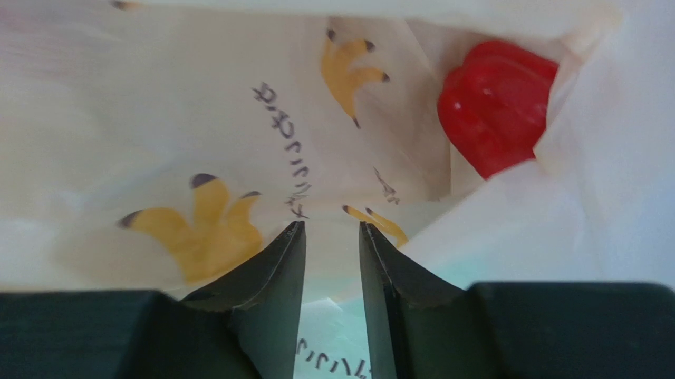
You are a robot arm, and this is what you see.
Relative to the end effector, the red pepper seen at 517,88 falls on the right.
Measured along the approach axis, the fingertips are short of the red pepper seen at 517,88 by 8.7 cm.
